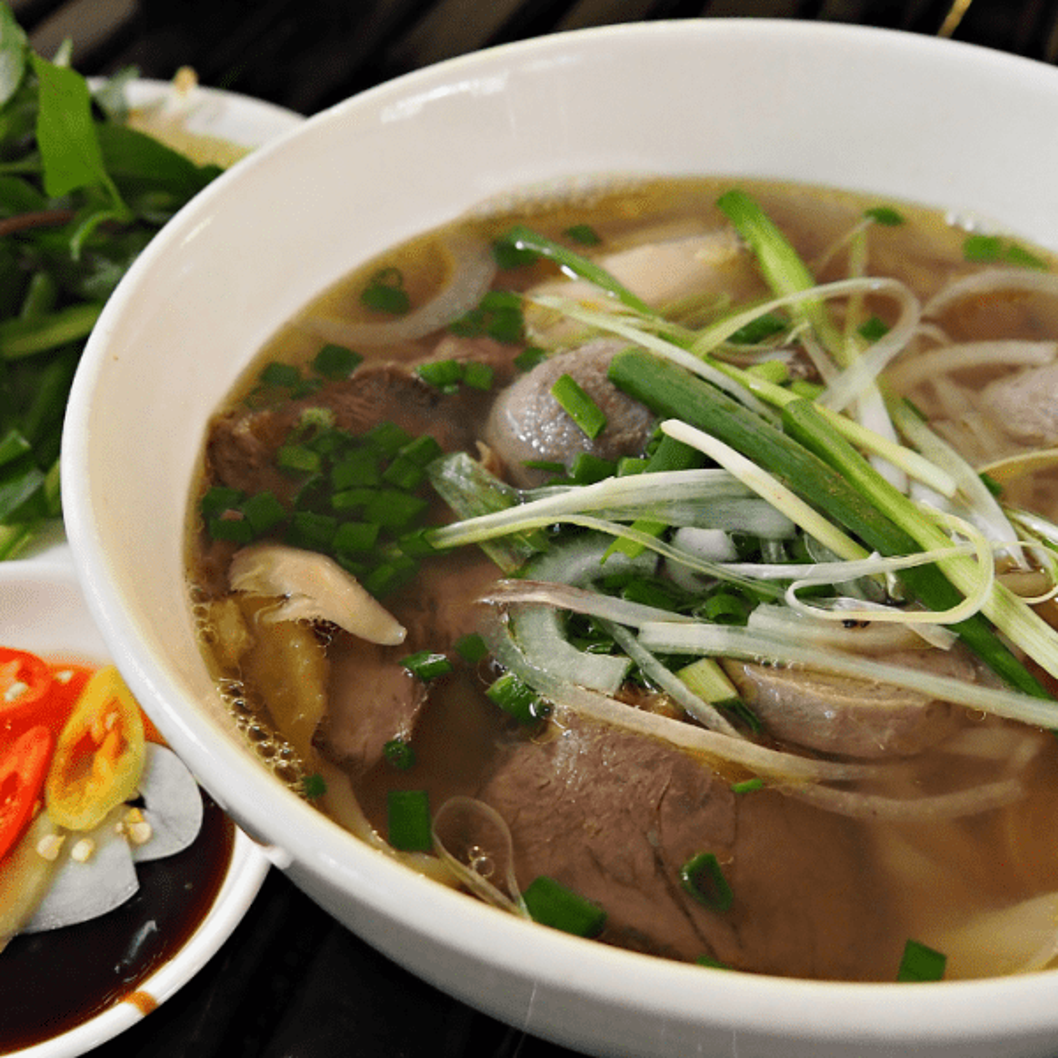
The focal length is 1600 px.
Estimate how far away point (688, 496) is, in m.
0.25
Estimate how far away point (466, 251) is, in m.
0.32
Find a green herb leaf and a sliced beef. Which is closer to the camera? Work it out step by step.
Green herb leaf: pixel (67, 133), depth ~ 33.7 cm
Sliced beef: pixel (681, 817), depth ~ 22.8 cm
Comparison: 22.8 < 33.7
Closer: sliced beef
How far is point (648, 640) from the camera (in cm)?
24.0
